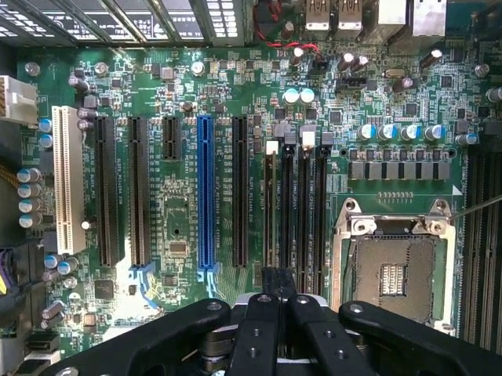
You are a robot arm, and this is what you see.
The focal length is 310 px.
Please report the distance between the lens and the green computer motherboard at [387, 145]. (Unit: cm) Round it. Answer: Approximately 19 centimeters.
